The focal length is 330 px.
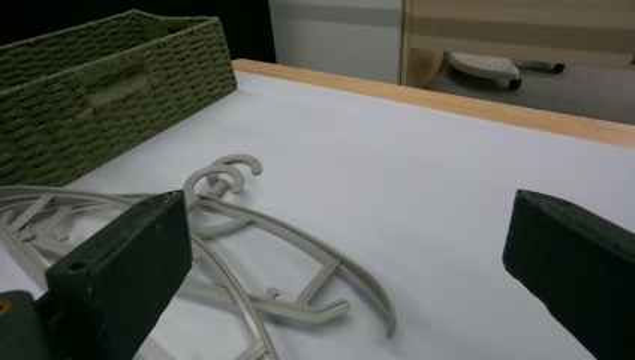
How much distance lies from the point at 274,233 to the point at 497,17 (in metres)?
1.335

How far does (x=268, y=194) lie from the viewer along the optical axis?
1.163ft

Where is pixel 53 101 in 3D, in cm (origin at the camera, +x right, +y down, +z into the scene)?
(-30.5, -9.1, 37.3)

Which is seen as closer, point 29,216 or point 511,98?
point 29,216

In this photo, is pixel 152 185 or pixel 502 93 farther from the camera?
pixel 502 93

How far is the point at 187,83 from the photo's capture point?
502mm

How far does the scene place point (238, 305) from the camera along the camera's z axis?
24.1 centimetres

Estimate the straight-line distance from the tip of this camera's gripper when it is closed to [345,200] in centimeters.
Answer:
22.3

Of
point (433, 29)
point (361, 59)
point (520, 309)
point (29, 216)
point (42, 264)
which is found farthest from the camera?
point (361, 59)

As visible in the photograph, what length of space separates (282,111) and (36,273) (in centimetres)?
34.4

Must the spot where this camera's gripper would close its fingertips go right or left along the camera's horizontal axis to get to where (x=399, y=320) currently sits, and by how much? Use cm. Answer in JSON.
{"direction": "right", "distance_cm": 5.0}

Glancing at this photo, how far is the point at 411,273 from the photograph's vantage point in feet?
0.857

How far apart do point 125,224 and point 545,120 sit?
0.496 meters

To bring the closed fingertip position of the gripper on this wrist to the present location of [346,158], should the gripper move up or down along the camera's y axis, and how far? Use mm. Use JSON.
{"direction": "up", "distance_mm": 32}

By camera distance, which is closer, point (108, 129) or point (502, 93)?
point (108, 129)

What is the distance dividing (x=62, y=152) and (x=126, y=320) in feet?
1.416

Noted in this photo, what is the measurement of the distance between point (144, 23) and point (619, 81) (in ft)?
6.945

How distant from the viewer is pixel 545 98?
1580 millimetres

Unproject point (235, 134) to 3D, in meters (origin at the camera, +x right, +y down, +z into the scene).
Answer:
(-0.115, -0.064, 0.460)

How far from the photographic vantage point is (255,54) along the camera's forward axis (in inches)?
62.52

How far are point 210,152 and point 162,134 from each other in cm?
10.6

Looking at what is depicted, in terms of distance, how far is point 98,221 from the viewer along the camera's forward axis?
348 millimetres

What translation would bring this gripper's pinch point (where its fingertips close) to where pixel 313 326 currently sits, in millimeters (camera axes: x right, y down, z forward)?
(-11, 100, 124)

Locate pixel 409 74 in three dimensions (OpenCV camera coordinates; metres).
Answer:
(0.446, -0.507, 1.564)

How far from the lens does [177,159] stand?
1.395 feet

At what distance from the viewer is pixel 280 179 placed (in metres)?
0.372

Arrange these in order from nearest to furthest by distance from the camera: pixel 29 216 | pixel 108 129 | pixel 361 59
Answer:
pixel 29 216 → pixel 108 129 → pixel 361 59
